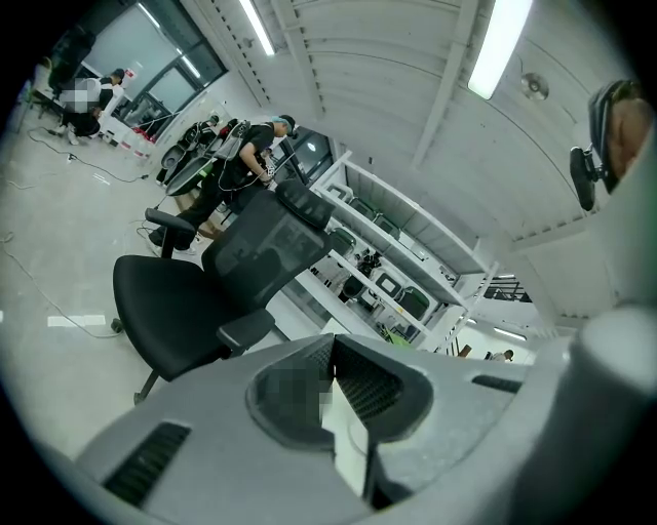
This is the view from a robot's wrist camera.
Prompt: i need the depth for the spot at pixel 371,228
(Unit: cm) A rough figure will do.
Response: The range from the camera to the spot at pixel 371,228 is 134cm.

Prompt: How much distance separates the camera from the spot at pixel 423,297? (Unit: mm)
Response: The depth of the spot at pixel 423,297 is 1298mm.

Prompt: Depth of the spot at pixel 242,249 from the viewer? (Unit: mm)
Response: From where the picture was taken, the spot at pixel 242,249 is about 678mm away.

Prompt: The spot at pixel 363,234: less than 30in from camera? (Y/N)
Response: N

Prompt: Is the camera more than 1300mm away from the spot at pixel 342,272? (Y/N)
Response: Y

